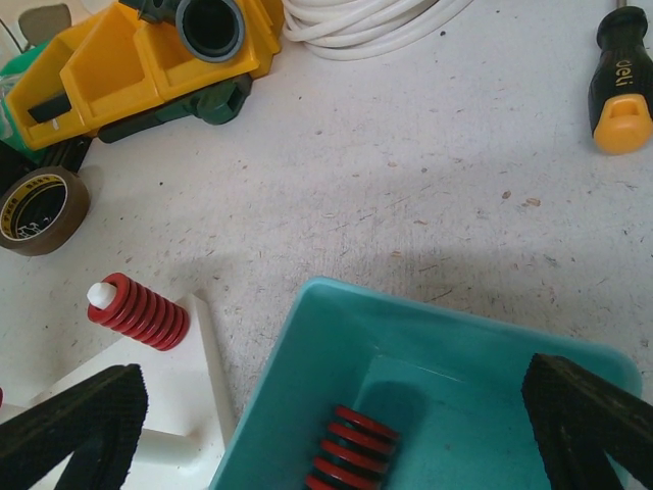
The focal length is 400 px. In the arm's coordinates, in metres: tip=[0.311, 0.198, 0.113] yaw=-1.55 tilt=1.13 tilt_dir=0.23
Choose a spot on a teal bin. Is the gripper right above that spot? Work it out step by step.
Teal bin: pixel (436, 373)
Going straight down, the gripper lands at: (424, 445)
Gap right in the picture ≈ 0.010 m
Gap up in the picture ≈ 0.030 m
Picture right, in the arm's axes = (cos(yaw), sin(yaw)) = (cos(-1.55), sin(-1.55)) = (0.021, -1.000)
Picture up, in the arm's axes = (-sin(yaw), cos(yaw)) = (1.000, 0.021)
Move = gap right * picture right + gap up * picture up = 0.010 * (0.021, -1.000) + 0.030 * (1.000, 0.021) = (0.030, -0.009) m
Target = tip + move = (0.311, 0.198) + (0.030, -0.009) = (0.341, 0.189) m
Distance to move = sqrt(0.030^2 + (-0.009)^2) = 0.031 m
Lined up (within 0.02 m)? 0.031 >= 0.02, so no
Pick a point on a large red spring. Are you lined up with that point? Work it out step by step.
Large red spring: pixel (359, 444)
Going straight down, the gripper lands at: (424, 445)
Gap right in the picture ≈ -0.021 m
Gap up in the picture ≈ -0.002 m
Picture right, in the arm's axes = (cos(yaw), sin(yaw)) = (cos(-1.55), sin(-1.55)) = (0.021, -1.000)
Picture up, in the arm's axes = (-sin(yaw), cos(yaw)) = (1.000, 0.021)
Move = gap right * picture right + gap up * picture up = -0.021 * (0.021, -1.000) + (-0.002) * (1.000, 0.021) = (-0.002, 0.021) m
Target = tip + move = (0.311, 0.198) + (-0.002, 0.021) = (0.309, 0.219) m
Distance to move = sqrt((-0.002)^2 + 0.021^2) = 0.021 m
Lined up (within 0.02 m)? 0.021 >= 0.02, so no
